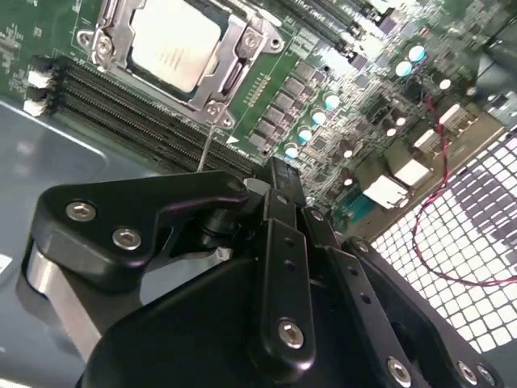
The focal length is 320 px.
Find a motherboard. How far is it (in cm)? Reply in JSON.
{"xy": [336, 88], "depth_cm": 19.3}
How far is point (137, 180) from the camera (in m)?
0.09
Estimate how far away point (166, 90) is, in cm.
19.6
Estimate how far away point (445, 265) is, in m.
0.16
